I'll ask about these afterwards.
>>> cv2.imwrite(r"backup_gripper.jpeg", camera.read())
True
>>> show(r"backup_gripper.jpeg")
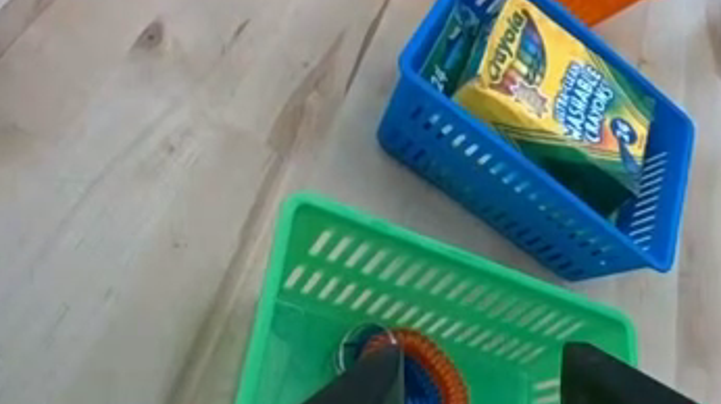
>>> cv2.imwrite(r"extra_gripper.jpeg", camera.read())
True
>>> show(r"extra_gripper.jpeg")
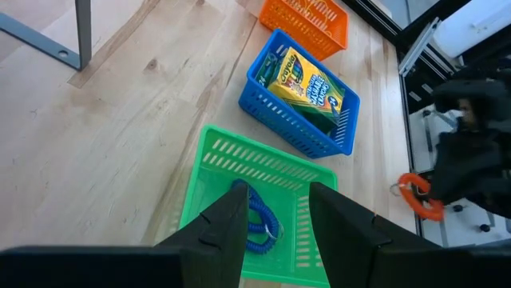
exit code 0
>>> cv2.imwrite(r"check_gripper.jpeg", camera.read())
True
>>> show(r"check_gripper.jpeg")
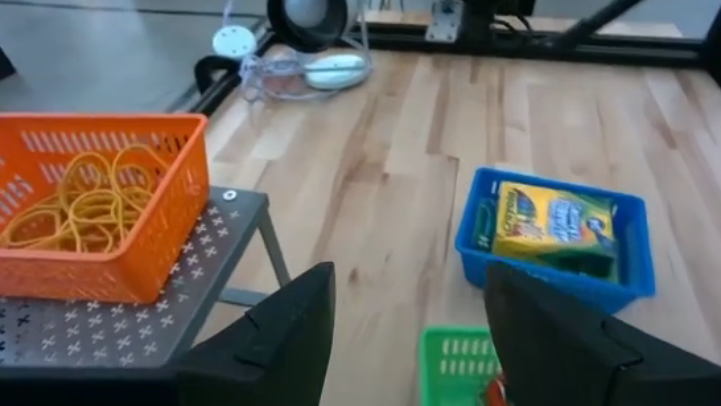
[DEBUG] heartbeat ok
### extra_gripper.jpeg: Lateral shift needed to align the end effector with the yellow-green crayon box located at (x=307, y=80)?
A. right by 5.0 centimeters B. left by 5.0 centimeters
A

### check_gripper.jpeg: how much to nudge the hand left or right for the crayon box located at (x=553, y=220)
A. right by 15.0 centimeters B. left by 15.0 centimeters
A

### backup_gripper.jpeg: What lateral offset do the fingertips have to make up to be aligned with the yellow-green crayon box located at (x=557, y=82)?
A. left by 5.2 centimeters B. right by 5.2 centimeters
B

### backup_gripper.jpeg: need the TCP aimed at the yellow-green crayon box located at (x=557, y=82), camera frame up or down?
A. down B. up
B

